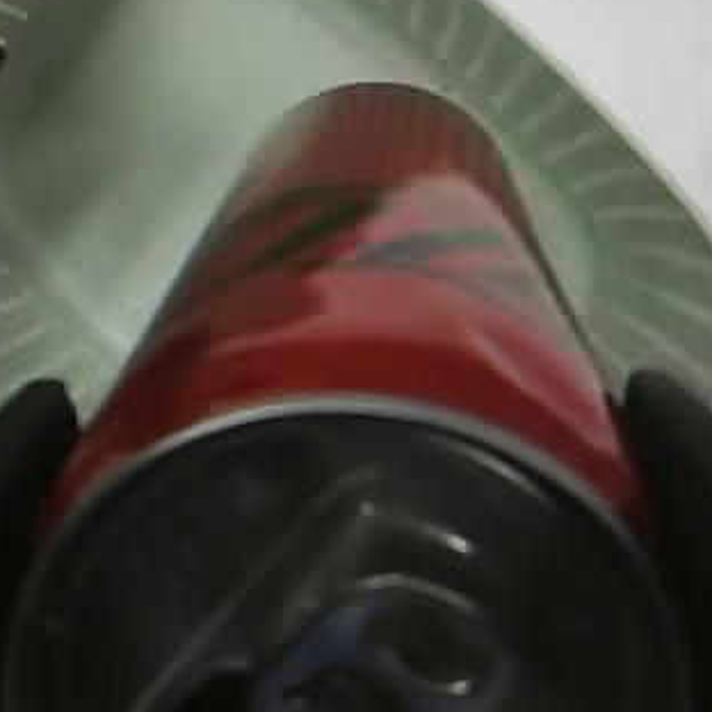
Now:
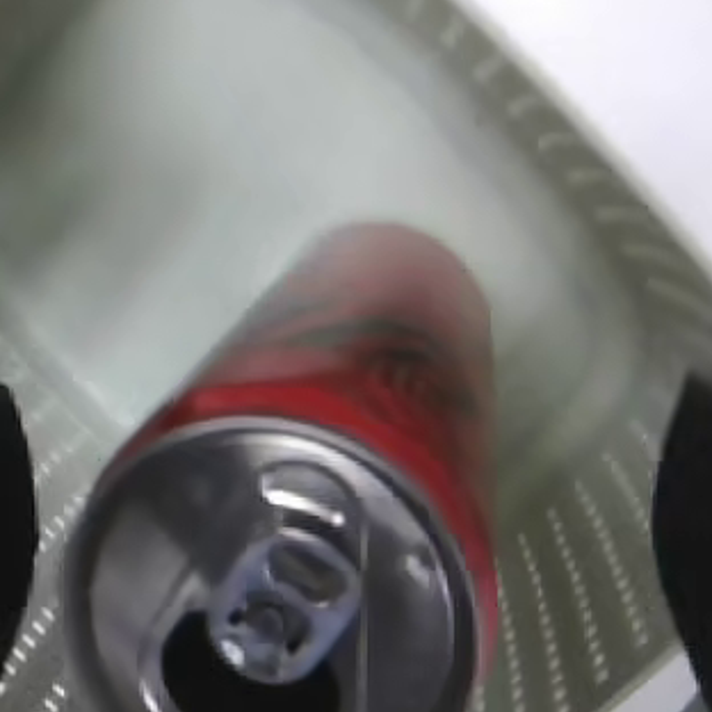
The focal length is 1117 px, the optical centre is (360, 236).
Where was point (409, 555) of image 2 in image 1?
moved
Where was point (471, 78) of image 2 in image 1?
[433, 55]
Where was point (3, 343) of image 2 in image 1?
[34, 294]
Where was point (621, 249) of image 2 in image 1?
[578, 202]
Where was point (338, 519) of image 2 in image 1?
moved
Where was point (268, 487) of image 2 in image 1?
moved
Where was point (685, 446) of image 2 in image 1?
on the gripper
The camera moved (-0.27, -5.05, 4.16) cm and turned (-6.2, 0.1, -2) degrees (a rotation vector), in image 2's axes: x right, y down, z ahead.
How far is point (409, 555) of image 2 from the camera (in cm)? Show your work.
In image 1: it moved, so can't triangulate
Depth by eye ≈ 12.1 cm
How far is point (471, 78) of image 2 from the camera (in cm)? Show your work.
In image 1: (433, 55)
Lens distortion: small
Without the rotation = (433, 55) rotated by (6.2, -0.1, 2) degrees = (441, -69)
Shift in y = -69 - 78 = -147 px
Pixels from centre = -69 - 236 = -305 px
Depth = (focal length × move down - pixels from centre × move ahead) / shift = (1117 × (-5.05) - (-305) × 4.16) / (-147) = (-5640.85 - (-1268.8)) / (-147) = -4372.05 / (-147) = 29.7 cm
